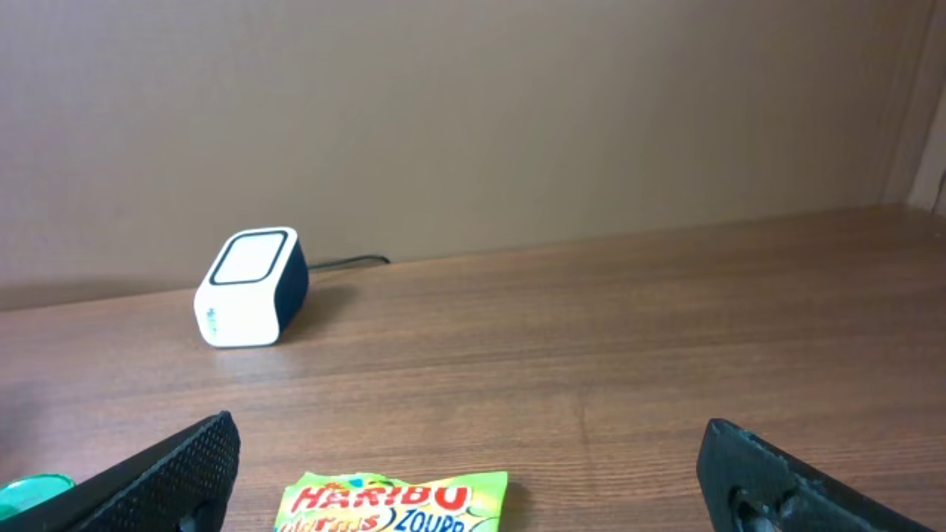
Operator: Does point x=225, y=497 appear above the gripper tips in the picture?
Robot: No.
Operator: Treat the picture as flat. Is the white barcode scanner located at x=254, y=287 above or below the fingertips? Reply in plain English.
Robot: In the picture, the white barcode scanner located at x=254, y=287 is above the fingertips.
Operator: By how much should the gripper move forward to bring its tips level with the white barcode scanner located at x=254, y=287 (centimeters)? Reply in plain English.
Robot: For the fingertips to be even with the white barcode scanner located at x=254, y=287, the arm must advance 35.5 centimeters.
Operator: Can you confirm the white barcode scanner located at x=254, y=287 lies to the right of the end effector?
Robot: no
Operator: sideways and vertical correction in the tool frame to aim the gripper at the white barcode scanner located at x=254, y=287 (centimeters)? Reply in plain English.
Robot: To center the white barcode scanner located at x=254, y=287 on the tool axis, the gripper moves 21.8 centimeters to the left and 15.0 centimeters down.
